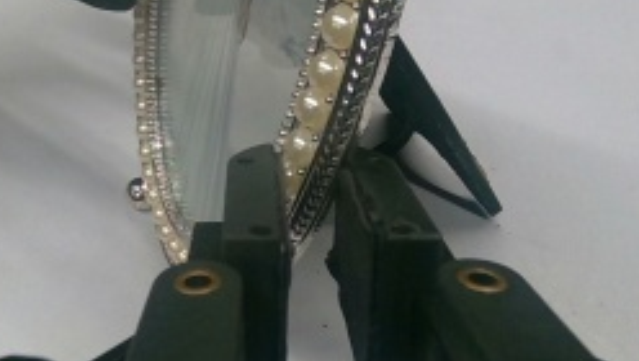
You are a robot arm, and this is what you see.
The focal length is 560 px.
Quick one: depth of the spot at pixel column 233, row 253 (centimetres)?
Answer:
about 7.4 centimetres
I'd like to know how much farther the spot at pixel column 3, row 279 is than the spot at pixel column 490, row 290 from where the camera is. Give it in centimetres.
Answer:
about 11.0 centimetres
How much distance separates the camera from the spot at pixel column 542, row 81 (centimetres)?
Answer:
about 25.4 centimetres
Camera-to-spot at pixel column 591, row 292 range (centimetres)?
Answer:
about 18.5 centimetres
